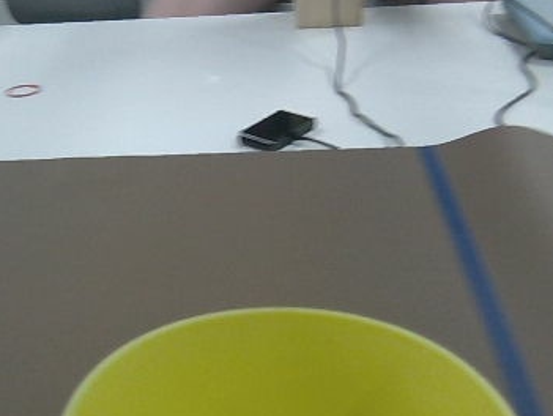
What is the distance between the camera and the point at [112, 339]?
Approximately 32.9cm.
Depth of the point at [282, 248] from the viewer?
Approximately 39.7cm.
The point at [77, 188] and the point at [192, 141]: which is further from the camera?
The point at [192, 141].
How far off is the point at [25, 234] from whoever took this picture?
Approximately 39.9cm.
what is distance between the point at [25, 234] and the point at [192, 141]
Approximately 24.2cm.
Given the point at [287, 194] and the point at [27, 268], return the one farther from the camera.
The point at [287, 194].
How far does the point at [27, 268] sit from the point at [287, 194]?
Approximately 15.8cm.
